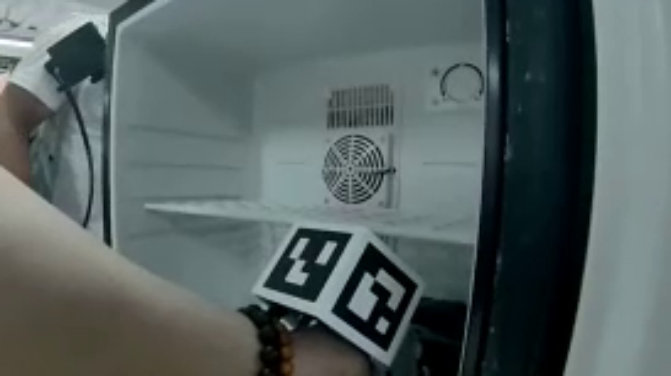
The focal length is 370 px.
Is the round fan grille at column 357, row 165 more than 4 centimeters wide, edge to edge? yes
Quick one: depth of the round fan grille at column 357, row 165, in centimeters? approximately 41.7 centimeters
